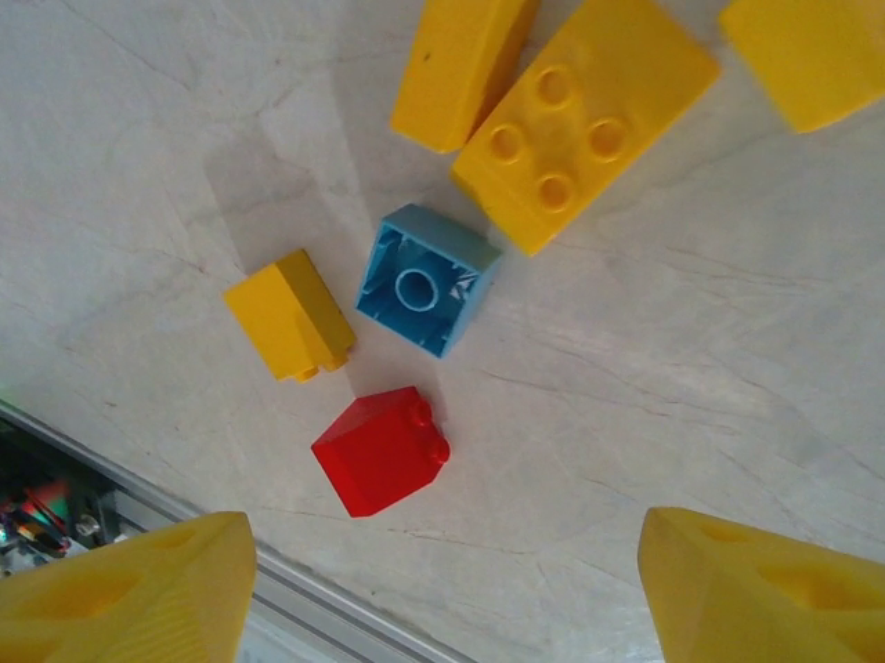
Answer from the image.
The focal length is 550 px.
[request] A scan reads the image's pixels row by row starting from the top. Which does it reach first, the red brick at (382, 453) or the upturned blue brick at (426, 279)?
[reply] the upturned blue brick
[request] If a card slides sideways across the lens and the upturned blue brick at (426, 279) is still visible after the small yellow brick at (291, 314) is hidden, which side did the card come from, right or left?
[reply] left
[request] Suppose I rotate this shot 90° clockwise to make it portrait. Will the small yellow brick at (291, 314) sit higher or lower in the frame than the upturned blue brick at (426, 279)?
[reply] higher
